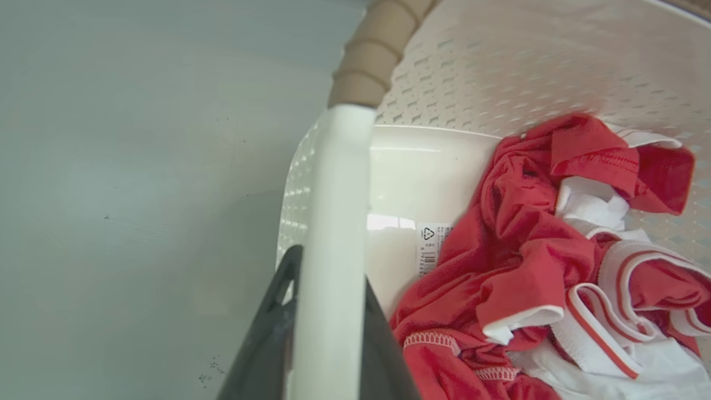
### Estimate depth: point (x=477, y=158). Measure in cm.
~22.2 cm

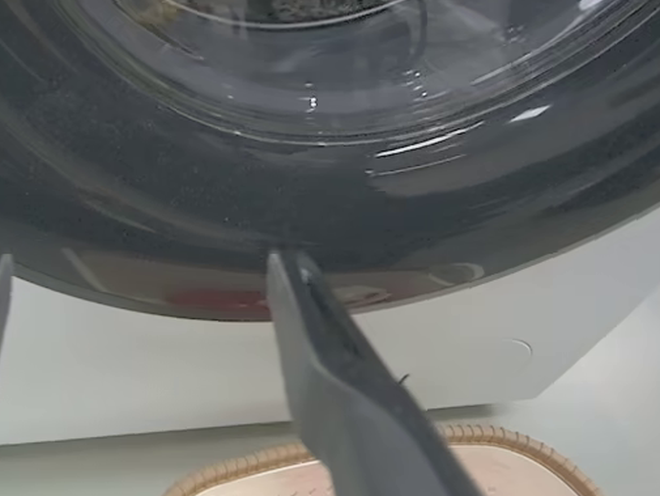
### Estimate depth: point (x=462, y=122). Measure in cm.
~33.1 cm

